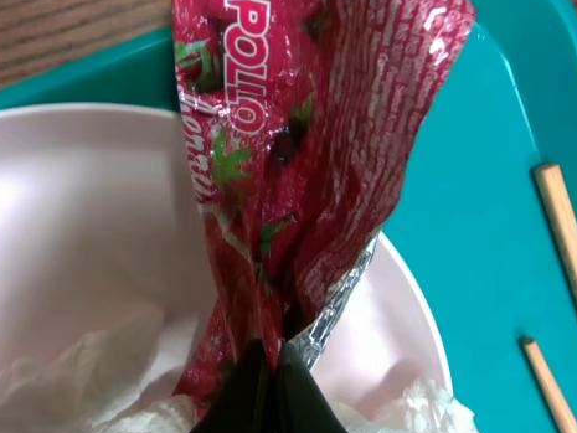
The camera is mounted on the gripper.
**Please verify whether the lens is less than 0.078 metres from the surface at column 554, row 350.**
No

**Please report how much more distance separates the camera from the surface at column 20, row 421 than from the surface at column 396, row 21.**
0.022 metres

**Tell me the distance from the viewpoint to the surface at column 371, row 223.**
0.090 metres

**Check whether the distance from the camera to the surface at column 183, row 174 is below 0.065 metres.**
No

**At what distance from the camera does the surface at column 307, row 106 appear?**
0.100 metres

